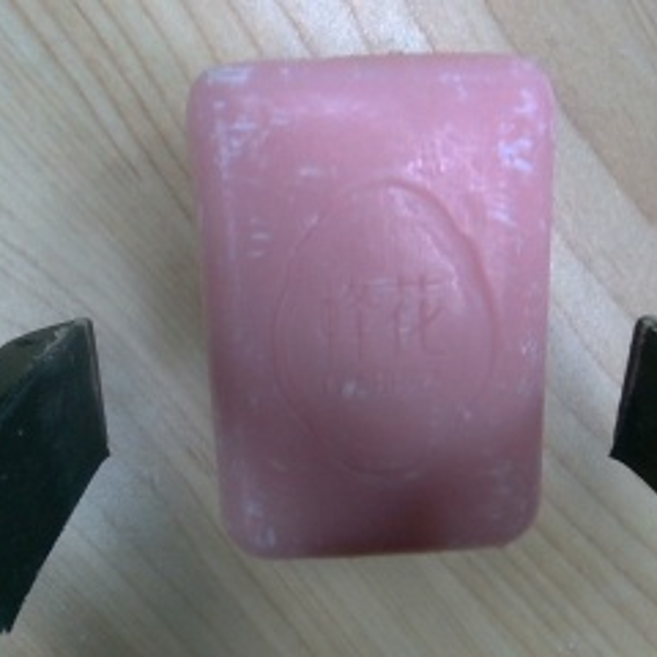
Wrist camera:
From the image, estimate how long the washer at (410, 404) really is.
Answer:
no washer in view
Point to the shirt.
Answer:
shirt not found
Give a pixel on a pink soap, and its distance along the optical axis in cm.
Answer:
(376, 299), 8.1 centimetres
